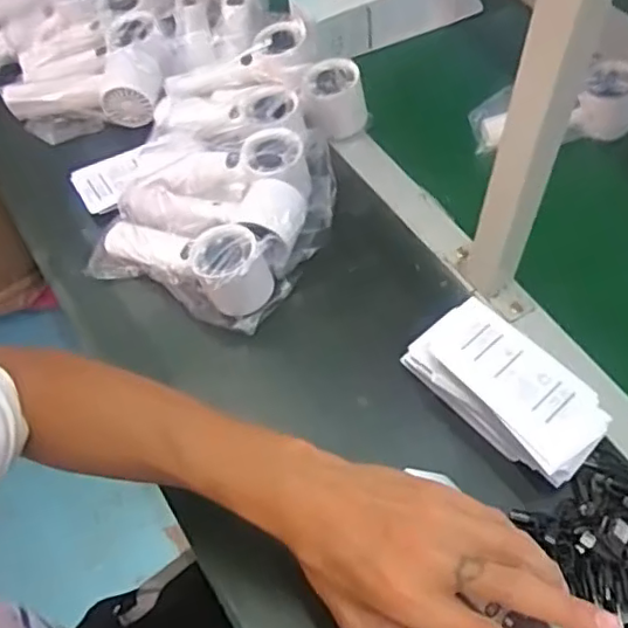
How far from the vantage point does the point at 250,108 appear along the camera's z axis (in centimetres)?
65.8

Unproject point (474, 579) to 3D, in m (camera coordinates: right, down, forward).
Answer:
(0.074, 0.123, 0.303)

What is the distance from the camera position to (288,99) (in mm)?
653

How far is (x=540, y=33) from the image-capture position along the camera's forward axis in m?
0.406

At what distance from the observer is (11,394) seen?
415 millimetres

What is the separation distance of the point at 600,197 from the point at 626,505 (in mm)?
354

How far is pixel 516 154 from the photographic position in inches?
19.18

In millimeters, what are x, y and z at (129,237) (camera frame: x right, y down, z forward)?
(-161, -66, 613)

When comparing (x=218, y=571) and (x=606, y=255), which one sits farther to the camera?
(x=606, y=255)

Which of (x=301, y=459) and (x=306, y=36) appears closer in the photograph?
(x=301, y=459)

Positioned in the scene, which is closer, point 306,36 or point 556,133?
point 556,133

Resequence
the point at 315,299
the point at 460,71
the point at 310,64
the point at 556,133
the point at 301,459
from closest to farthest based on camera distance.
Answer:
the point at 301,459 < the point at 556,133 < the point at 315,299 < the point at 310,64 < the point at 460,71

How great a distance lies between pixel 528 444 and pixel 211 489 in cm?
22.1

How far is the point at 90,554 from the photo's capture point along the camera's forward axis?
1.195 m

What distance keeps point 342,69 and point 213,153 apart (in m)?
0.156

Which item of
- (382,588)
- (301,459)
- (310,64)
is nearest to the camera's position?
(382,588)

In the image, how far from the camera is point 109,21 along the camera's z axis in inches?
30.11

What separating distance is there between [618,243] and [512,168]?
0.262m

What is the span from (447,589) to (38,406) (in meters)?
0.264

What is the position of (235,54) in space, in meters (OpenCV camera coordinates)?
(-0.081, -0.273, 0.733)

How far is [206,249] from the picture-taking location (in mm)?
562

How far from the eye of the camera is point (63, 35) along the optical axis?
2.571 ft

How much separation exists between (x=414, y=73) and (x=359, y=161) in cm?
17.5
